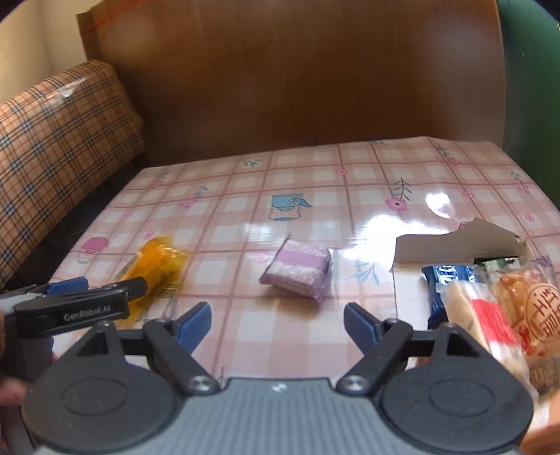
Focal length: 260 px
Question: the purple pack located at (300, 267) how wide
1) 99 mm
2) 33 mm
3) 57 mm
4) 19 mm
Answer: 3

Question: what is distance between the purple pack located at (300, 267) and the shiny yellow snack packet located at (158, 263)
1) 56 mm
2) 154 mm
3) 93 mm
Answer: 2

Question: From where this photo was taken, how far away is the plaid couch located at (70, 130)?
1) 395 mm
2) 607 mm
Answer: 2

